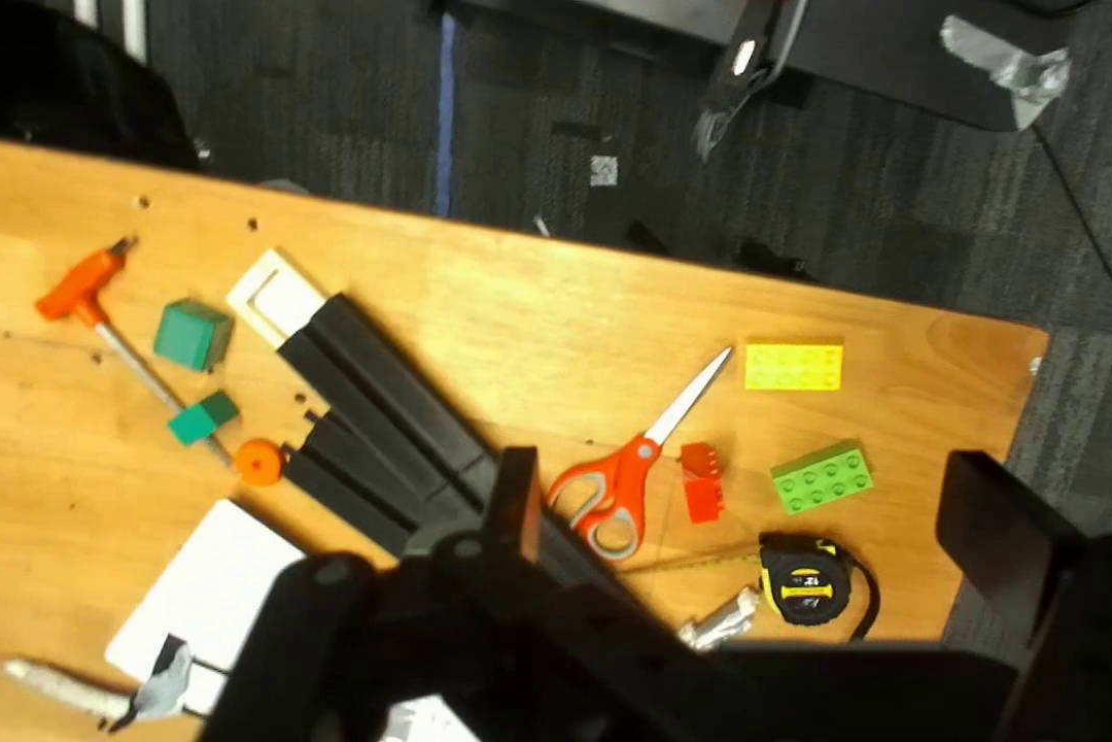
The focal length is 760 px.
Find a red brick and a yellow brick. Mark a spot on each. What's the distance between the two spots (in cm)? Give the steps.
Red brick: pixel (700, 482), depth ≈ 52.6 cm
Yellow brick: pixel (793, 367), depth ≈ 51.5 cm
Difference in the image plane ≈ 10.1 cm
Depth difference = 52.6 - 51.5 = 1.1 cm
Total distance = sqrt(difference in the image plane^2 + depth difference^2) = sqrt(10.1^2 + 1.1^2) = 10.2 cm
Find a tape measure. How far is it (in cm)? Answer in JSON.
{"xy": [807, 579], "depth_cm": 53.8}
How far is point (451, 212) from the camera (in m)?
1.41
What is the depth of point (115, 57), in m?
1.31
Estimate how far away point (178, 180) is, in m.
0.53
